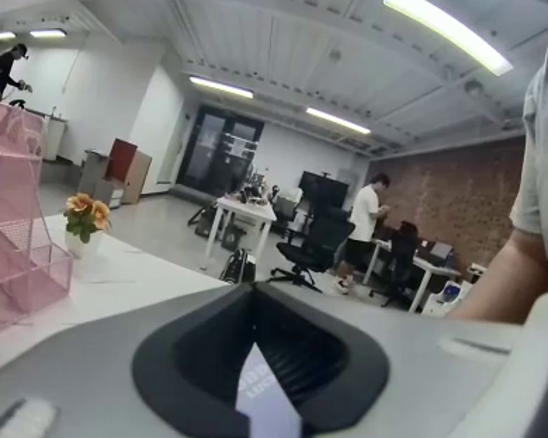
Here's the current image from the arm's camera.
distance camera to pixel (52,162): 2.26 m
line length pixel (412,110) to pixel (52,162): 5.93 m
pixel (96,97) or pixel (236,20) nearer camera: pixel (236,20)
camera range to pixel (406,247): 2.57 m
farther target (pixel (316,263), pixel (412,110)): pixel (412,110)
